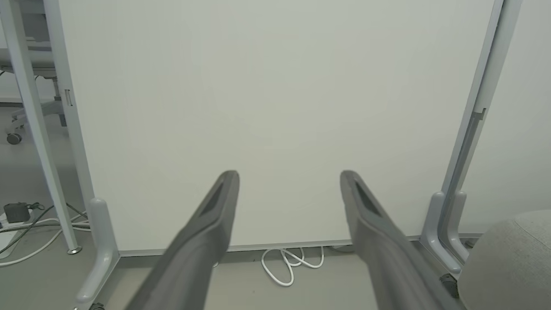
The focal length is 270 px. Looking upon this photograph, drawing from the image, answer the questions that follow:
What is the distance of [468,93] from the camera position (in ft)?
2.236

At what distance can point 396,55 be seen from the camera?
0.634 m

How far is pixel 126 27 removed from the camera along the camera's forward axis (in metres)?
0.579

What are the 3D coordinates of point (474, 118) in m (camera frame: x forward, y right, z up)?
(0.712, 0.561, 0.105)

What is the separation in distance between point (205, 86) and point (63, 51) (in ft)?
0.958

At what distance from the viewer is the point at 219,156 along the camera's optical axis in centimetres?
69.6

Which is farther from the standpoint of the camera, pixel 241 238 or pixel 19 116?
pixel 19 116

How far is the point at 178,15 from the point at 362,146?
0.527 meters

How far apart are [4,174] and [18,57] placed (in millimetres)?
1072

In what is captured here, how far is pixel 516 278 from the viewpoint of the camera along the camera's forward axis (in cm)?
43.6

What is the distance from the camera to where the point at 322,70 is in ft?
2.085

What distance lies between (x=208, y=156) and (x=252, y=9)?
354mm

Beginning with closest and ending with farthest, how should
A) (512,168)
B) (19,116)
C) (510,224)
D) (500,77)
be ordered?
(510,224), (500,77), (512,168), (19,116)

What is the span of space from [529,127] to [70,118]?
122.2 centimetres

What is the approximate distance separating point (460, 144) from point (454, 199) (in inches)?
7.27

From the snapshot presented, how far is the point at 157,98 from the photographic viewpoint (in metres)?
0.635

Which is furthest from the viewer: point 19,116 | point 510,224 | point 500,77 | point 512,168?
point 19,116

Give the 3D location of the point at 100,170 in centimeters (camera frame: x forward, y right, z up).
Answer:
(68.7, -42.5, -3.8)

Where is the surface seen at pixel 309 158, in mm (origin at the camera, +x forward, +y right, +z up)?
(716, 93, -8)

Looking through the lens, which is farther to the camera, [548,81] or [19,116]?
[19,116]

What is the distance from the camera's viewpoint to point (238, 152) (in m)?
0.695

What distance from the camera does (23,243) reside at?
908 mm

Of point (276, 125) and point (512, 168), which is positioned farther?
point (512, 168)
